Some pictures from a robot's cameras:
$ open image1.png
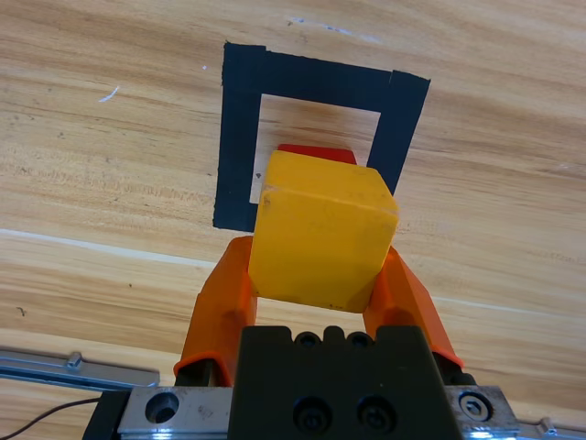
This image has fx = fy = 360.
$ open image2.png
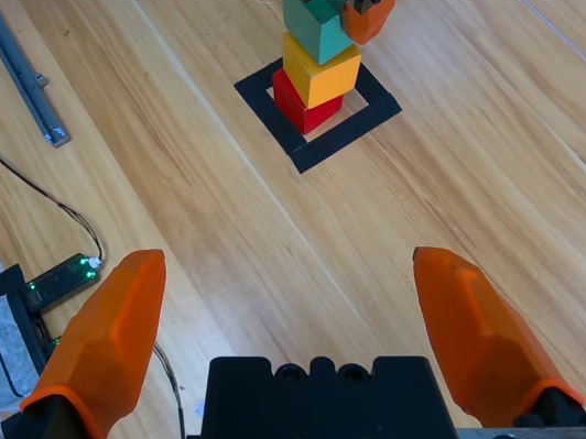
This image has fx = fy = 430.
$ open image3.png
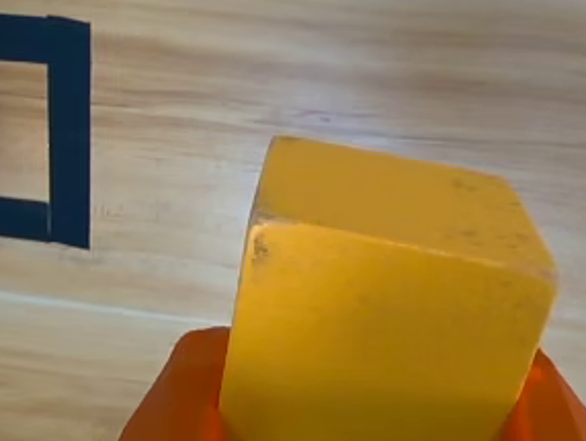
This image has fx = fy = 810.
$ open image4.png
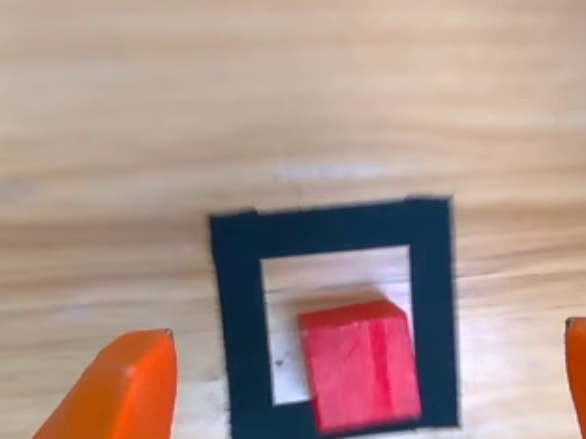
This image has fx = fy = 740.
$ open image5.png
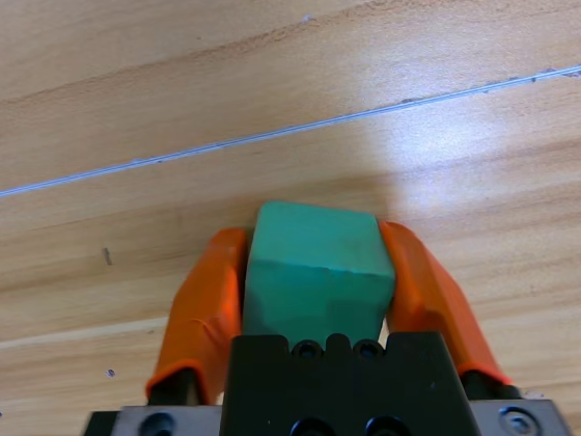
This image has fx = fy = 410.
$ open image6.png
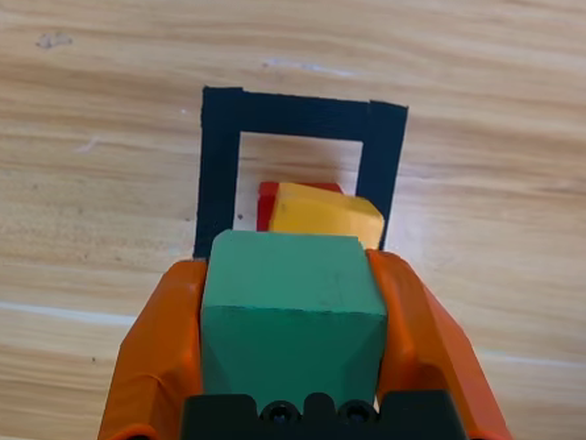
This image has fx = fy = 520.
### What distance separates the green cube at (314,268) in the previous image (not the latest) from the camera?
10.9 cm

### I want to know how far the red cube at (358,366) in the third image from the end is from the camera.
27.8 cm

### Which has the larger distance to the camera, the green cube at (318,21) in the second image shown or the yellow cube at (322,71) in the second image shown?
The yellow cube

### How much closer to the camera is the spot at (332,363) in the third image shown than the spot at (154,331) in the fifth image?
5.9 cm

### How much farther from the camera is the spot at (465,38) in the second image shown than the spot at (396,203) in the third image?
26.9 cm

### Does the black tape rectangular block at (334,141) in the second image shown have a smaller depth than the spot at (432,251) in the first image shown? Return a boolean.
False

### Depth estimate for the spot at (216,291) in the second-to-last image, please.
10.4 cm

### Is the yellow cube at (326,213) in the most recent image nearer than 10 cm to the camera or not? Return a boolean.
False

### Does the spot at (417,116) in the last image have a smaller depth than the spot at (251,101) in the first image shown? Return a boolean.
False

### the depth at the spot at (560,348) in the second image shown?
31.0 cm

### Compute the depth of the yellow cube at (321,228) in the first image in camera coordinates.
11.1 cm

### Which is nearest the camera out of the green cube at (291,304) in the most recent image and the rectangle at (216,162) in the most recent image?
The green cube

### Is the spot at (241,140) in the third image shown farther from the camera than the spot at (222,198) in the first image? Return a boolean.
True

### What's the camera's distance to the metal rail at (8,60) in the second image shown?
37.0 cm

